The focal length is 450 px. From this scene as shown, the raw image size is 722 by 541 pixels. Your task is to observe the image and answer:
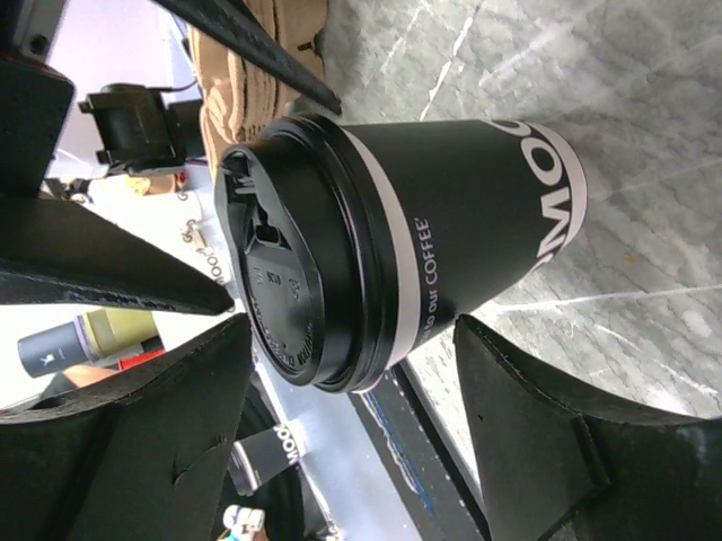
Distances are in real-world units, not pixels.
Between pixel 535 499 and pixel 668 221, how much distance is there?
121mm

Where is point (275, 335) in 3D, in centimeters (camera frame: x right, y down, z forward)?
(-3.1, 2.2, 14.6)

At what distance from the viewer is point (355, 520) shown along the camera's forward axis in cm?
61.9

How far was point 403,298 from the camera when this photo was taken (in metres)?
0.117

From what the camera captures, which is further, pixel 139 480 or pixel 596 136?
pixel 596 136

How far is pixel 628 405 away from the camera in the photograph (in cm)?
7.5

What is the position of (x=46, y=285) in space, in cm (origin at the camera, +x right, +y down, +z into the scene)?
(-8.0, 0.4, 10.9)

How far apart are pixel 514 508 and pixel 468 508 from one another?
0.287 meters

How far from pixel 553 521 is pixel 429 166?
9.1 centimetres

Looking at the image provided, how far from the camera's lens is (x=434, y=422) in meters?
0.340

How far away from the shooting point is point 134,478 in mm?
74

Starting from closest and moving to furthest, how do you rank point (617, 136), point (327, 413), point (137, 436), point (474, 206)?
point (137, 436) → point (474, 206) → point (617, 136) → point (327, 413)

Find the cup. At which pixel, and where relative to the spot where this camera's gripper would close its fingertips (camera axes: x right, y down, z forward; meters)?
(451, 214), offset (0.029, -0.034, -0.024)

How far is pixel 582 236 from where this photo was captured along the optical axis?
18.2 centimetres

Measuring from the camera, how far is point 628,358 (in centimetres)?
18.1

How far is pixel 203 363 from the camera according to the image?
0.103m

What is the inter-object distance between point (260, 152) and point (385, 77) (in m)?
0.165

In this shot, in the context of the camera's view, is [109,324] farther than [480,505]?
Yes
